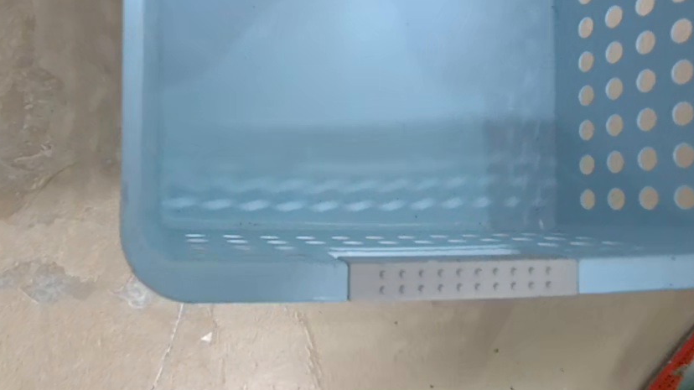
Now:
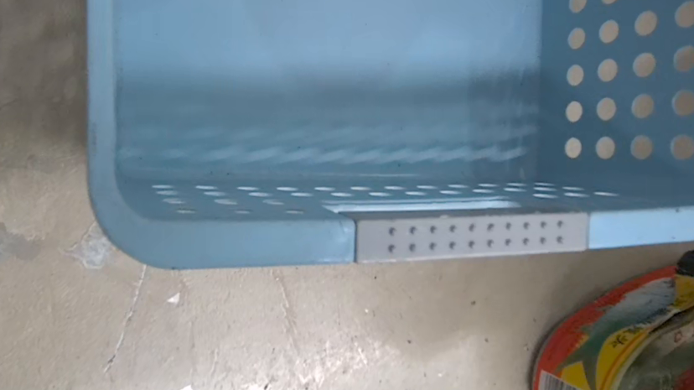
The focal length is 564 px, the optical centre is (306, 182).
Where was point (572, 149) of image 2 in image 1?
[587, 201]
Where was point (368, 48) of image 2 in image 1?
[384, 109]
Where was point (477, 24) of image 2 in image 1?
[490, 84]
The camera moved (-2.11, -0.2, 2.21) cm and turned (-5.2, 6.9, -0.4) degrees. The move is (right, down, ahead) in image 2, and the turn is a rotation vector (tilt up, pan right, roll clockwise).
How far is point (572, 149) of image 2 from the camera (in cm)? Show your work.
Same point in image 1: (587, 201)
Lens distortion: small
Without the rotation = (587, 201) rotated by (5.2, -6.9, 0.4) degrees = (507, 152)
Disparity in x = 507 − 572 = -65 px
Pixels from centre = 507 − 306 = 201 px
Depth = (focal length × move right − pixels from centre × move ahead) / disparity = (564 × (-2.11) − 201 × 2.21) / (-65) = (-1190.04 − 444.21) / (-65) = -1634.25 / (-65) = 25.1 cm
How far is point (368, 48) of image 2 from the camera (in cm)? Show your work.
Same point in image 1: (384, 109)
Lens distortion: small, but non-square pixels can throw off triangulation
Depth by eye ≈ 23.7 cm
